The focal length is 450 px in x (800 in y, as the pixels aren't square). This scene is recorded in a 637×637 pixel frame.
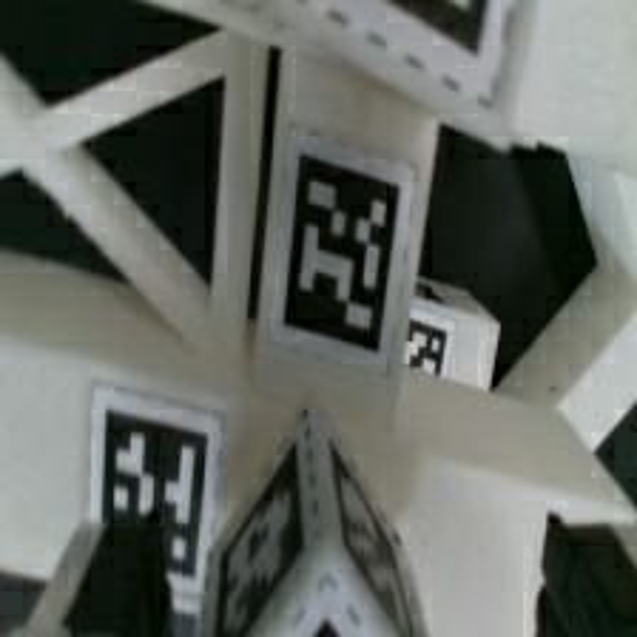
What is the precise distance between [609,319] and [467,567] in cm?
12.6

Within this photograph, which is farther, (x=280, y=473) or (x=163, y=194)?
(x=163, y=194)

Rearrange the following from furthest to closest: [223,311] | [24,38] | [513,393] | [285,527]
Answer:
1. [513,393]
2. [24,38]
3. [223,311]
4. [285,527]

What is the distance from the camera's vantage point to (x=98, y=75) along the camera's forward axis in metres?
0.174

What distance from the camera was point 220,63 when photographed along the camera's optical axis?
9.3cm

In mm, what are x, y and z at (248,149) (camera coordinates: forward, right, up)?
(95, -16, 20)

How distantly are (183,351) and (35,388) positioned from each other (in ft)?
0.095

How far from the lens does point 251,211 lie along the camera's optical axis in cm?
9.8

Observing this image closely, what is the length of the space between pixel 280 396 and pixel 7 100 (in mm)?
65

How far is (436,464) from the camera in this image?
10.2cm

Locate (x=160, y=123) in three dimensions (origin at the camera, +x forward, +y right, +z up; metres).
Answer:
(0.179, -0.065, 0.043)

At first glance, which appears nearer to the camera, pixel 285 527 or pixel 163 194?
pixel 285 527

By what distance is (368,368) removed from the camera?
0.321ft

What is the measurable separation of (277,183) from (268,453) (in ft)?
0.110

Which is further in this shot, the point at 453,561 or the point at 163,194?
the point at 163,194

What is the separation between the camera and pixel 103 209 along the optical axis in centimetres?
9.6

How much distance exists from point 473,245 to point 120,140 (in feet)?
0.496

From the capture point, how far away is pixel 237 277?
10.0 centimetres

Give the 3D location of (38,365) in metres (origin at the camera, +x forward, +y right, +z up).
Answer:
(0.091, -0.057, -0.006)

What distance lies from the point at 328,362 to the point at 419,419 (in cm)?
2.8

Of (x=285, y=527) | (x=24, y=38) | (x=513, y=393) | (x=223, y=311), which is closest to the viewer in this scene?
(x=285, y=527)

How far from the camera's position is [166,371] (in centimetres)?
9.6

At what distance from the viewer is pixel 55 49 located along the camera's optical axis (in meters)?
0.171
